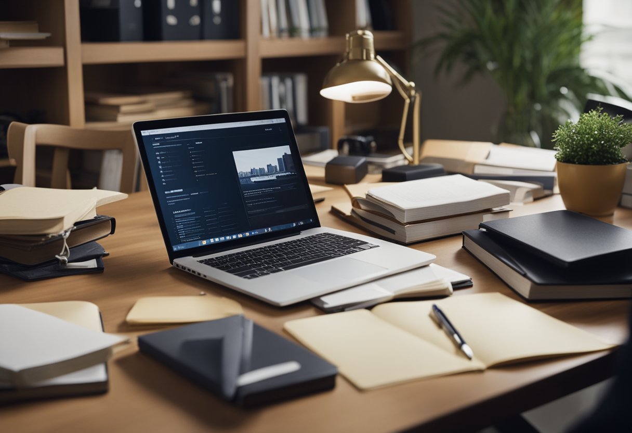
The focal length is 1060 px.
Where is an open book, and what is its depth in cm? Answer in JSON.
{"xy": [429, 344], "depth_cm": 118.7}
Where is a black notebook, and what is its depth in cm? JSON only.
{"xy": [240, 360], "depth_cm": 110.3}
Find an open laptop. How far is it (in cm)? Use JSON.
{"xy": [251, 211], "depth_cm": 153.5}
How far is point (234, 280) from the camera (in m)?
1.37
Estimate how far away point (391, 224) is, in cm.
160.9
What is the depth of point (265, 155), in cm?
158.3
